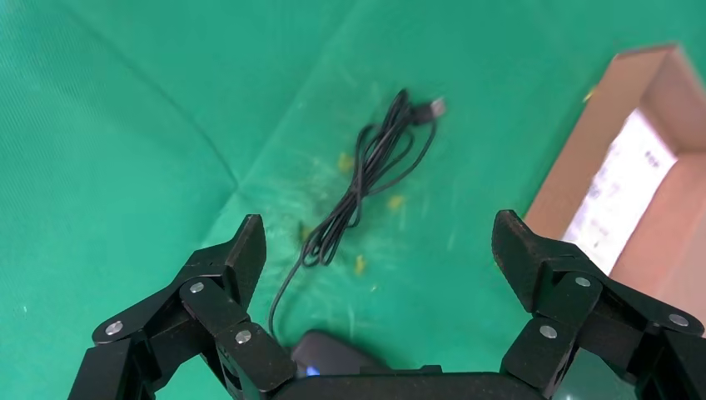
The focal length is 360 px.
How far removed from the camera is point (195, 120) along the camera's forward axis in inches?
8.85

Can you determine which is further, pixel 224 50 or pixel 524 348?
pixel 224 50

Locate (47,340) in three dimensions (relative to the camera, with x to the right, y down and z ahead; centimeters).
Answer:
(-18.5, 8.2, 21.7)

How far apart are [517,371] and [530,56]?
329mm

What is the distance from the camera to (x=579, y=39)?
0.346 m

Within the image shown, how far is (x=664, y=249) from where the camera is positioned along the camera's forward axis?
0.396 m

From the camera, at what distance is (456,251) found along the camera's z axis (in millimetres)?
335

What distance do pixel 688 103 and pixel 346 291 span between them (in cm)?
41.3

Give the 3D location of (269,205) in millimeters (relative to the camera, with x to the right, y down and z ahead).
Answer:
(-60, 1, 254)

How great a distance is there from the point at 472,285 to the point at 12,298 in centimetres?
34.3

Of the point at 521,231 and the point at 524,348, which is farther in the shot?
the point at 521,231

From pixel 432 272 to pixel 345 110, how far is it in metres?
0.164

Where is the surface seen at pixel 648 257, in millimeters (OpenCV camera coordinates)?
(330, 60, 404)

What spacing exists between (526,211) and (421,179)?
134 millimetres

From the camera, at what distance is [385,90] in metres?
0.273

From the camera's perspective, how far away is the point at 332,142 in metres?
0.264

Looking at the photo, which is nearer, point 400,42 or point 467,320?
point 400,42

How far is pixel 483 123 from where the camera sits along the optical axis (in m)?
0.318

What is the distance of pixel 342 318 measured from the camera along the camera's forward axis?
29.9cm

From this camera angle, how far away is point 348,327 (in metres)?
0.304

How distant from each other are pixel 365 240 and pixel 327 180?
0.196ft

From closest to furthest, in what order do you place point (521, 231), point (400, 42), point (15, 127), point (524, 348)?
1. point (524, 348)
2. point (521, 231)
3. point (15, 127)
4. point (400, 42)

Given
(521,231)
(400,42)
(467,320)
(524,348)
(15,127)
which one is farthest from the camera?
(467,320)
